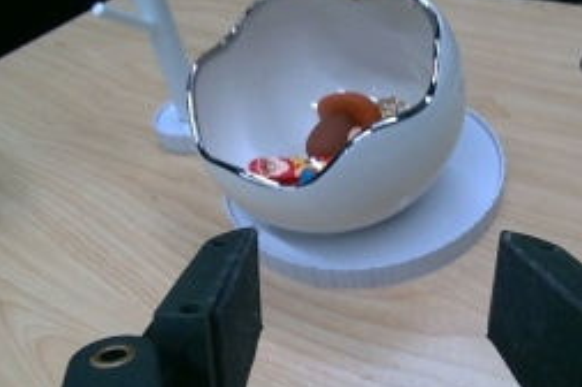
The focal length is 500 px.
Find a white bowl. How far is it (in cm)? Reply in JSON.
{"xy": [320, 42], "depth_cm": 28.2}
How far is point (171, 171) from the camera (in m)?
0.35
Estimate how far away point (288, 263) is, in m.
0.26
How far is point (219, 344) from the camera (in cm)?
7.6
